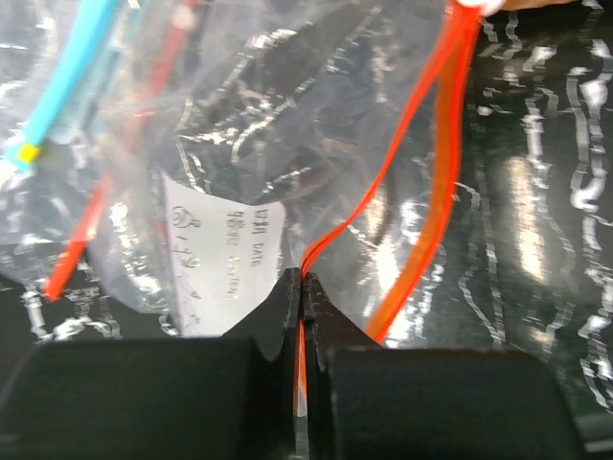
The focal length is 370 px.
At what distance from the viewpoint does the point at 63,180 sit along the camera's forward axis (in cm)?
28.9

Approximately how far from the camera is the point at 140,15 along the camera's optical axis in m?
0.267

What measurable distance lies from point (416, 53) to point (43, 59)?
26.6 cm

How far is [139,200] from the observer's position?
289 mm

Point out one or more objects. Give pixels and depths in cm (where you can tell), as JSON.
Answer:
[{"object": "white label", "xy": [224, 254]}, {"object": "light blue strip", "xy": [66, 86], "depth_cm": 26.4}, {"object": "clear bag", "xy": [286, 143]}]

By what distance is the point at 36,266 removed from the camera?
11.79 inches

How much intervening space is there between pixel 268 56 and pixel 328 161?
0.292 feet

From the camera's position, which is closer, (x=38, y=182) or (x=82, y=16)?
(x=82, y=16)

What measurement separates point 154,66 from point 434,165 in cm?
22.1

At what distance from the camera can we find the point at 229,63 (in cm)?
27.7

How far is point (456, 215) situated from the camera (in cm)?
28.5

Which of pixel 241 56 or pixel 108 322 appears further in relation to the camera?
pixel 108 322

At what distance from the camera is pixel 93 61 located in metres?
0.265

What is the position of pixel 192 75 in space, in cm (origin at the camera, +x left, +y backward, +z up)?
(8.7, -27.8, 11.9)

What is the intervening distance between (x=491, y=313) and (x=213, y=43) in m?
0.298

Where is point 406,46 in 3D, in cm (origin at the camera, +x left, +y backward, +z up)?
(-7.2, -27.2, 13.7)

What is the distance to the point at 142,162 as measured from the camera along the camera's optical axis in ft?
0.933

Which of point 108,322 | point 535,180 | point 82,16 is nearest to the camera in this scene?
point 82,16
